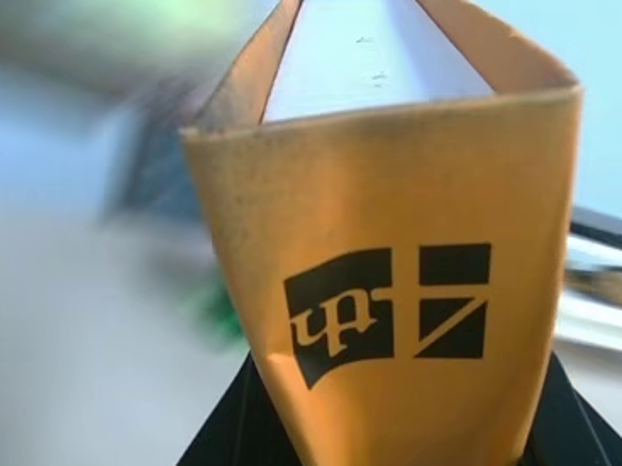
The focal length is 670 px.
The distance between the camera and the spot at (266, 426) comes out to 66 millimetres.
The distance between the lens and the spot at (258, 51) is 86 millimetres.
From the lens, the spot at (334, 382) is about 60 millimetres away.
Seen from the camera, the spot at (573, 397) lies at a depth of 68 millimetres.
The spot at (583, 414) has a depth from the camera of 65 millimetres.
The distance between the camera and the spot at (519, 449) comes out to 60 millimetres.
